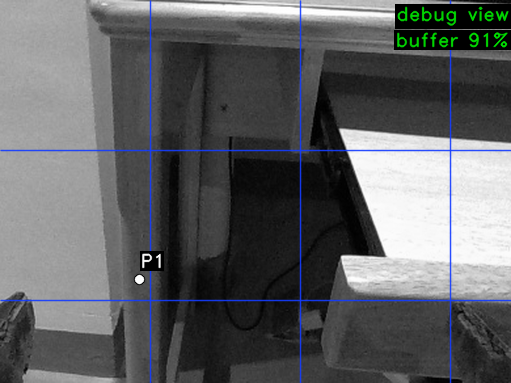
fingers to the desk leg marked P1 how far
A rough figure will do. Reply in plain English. The desk leg marked P1 sits 14 in from the gripper's fingertips.
